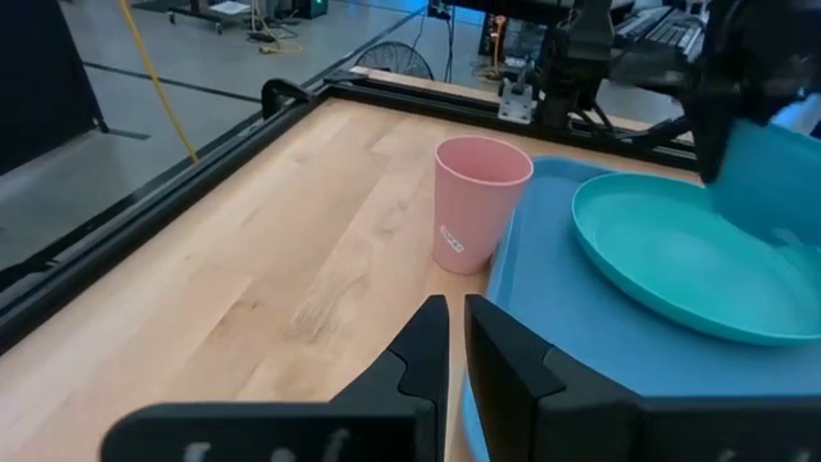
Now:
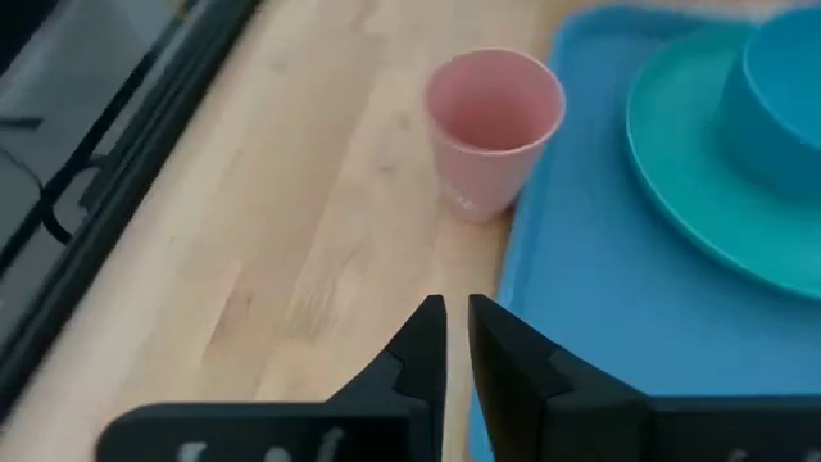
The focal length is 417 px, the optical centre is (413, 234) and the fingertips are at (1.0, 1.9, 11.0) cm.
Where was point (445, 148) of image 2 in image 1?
[449, 177]
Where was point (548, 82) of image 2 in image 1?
[521, 157]
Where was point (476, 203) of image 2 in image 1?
[465, 246]
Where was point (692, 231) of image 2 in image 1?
[632, 281]
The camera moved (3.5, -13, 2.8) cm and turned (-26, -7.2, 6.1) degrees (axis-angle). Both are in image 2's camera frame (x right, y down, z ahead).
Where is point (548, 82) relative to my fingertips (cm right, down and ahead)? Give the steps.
Match in image 1: (521, 157)
Lens distortion: small
Corrected for the turn = (521, 157) rotated by (26, 7.2, -6.1) degrees = (590, -104)
Shift in y = -104 − 82 = -186 px
Pixels from centre = -104 − 234 = -338 px
Depth = (focal length × move down − pixels from centre × move ahead) / shift = (417 × (-13) − (-338) × 2.8) / (-186) = (-5421 − (-946.4)) / (-186) = -4474.6 / (-186) = 24.1 cm
Right of the camera = (x − centre x) × depth / focal length = (548 − 413) × 24.1 / 417 = 7.8 cm
Down from the camera = (y − centre y) × depth / focal length = (82 − 234) × 24.1 / 417 = -8.8 cm
From the fingertips = (right, down, depth) − fingertips = (7.8, -8.8, 24.1) − (1.0, 1.9, 11.0) = (6.8, -10.7, 13.1) cm
Would the fingertips close on that exact spot? no
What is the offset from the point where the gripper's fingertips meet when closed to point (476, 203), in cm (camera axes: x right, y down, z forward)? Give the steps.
Match in image 1: (465, 246)
Lens distortion: small
Corrected for the turn = (465, 246) rotated by (26, 7.2, -6.1) degrees = (518, 33)
Shift in y = 33 − 203 = -170 px
Pixels from centre = 33 − 234 = -201 px
Depth = (focal length × move down − pixels from centre × move ahead) / shift = (417 × (-13) − (-201) × 2.8) / (-170) = (-5421 − (-562.8)) / (-170) = -4858.2 / (-170) = 28.6 cm
Right of the camera = (x − centre x) × depth / focal length = (476 − 413) × 28.6 / 417 = 4.3 cm
Down from the camera = (y − centre y) × depth / focal length = (203 − 234) × 28.6 / 417 = -2.1 cm
From the fingertips = (right, down, depth) − fingertips = (4.3, -2.1, 28.6) − (1.0, 1.9, 11.0) = (3.3, -4.0, 17.6) cm
Would the fingertips close on that exact spot? no
